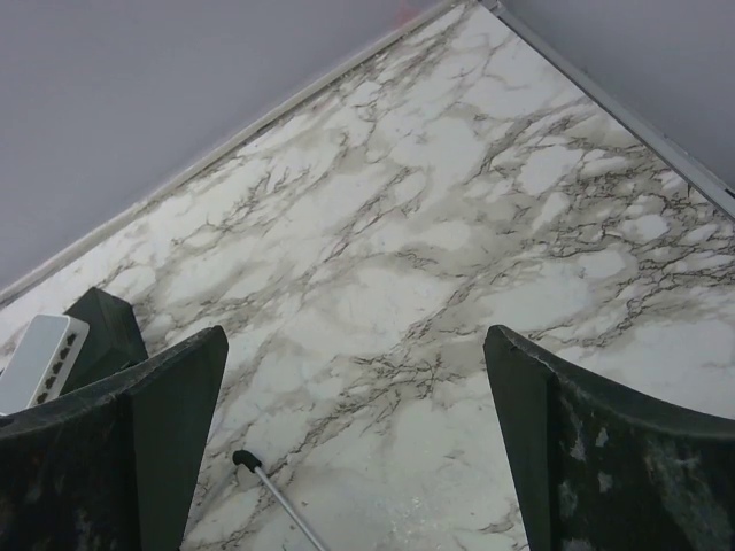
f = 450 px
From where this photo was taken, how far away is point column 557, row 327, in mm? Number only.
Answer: 328
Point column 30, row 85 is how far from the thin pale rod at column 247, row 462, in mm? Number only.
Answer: 464
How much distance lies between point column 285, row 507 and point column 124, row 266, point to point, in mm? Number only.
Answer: 390
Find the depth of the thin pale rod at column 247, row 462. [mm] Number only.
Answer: 367
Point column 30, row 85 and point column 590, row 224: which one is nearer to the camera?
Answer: point column 590, row 224
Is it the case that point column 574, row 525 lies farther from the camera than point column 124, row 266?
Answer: no
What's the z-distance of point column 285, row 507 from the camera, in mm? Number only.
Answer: 342
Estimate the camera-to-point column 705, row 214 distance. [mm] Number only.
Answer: 322
